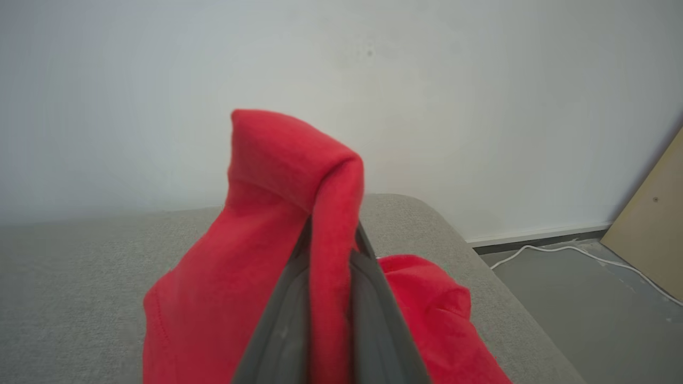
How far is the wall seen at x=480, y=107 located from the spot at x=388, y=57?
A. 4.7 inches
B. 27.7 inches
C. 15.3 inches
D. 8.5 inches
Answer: D
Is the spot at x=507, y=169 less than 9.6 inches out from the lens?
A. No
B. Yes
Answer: A
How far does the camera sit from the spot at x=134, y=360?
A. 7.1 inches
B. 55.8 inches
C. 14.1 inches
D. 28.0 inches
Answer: A
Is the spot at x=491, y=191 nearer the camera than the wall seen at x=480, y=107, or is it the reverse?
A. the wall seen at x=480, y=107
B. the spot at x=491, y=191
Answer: A
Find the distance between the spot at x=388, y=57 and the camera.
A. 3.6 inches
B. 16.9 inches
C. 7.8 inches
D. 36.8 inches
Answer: B
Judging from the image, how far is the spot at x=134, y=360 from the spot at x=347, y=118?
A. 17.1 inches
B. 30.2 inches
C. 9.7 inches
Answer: A
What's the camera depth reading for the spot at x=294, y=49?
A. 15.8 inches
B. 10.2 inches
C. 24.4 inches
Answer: A
